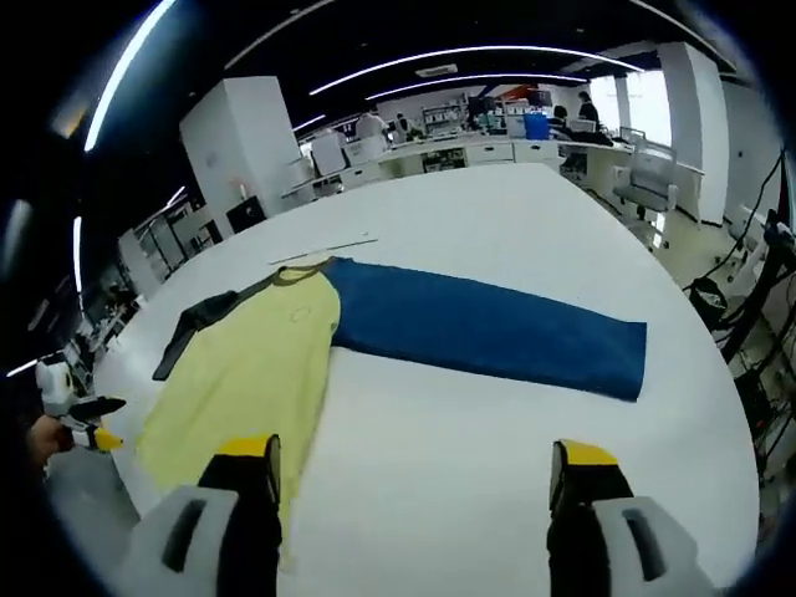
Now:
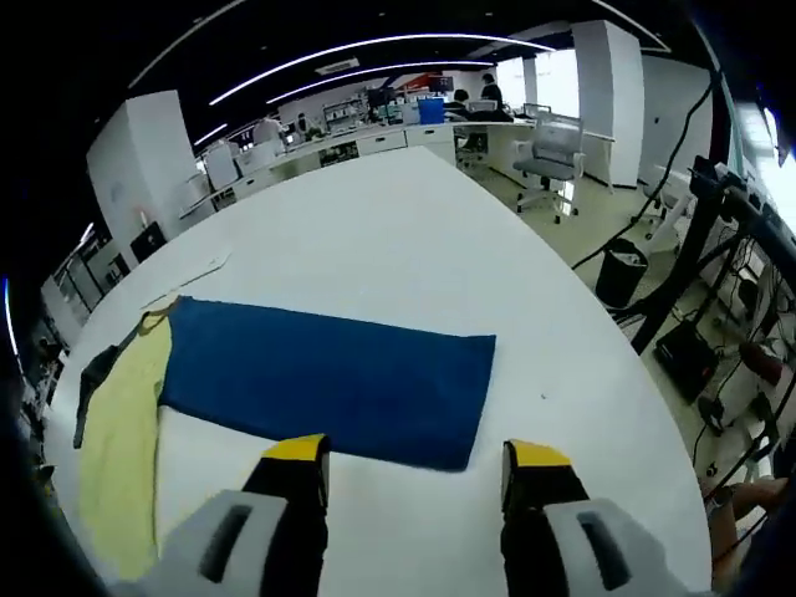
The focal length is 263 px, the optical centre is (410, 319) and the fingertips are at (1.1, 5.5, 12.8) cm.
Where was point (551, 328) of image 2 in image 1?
[671, 334]
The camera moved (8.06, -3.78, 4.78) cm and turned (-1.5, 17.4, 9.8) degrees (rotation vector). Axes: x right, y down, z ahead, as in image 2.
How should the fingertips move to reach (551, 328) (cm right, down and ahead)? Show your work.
Same point in image 1: (671, 334)
Lens distortion: too large to triangulate
Depth by eye: about 18.3 cm
Right of the camera: about 10.9 cm
Down from the camera: about 0.7 cm
Offset = (right, down, depth) - fingertips = (10.9, 0.7, 18.3) - (1.1, 5.5, 12.8) = (9.8, -4.8, 5.5) cm
Would the fingertips close on that exact spot? no
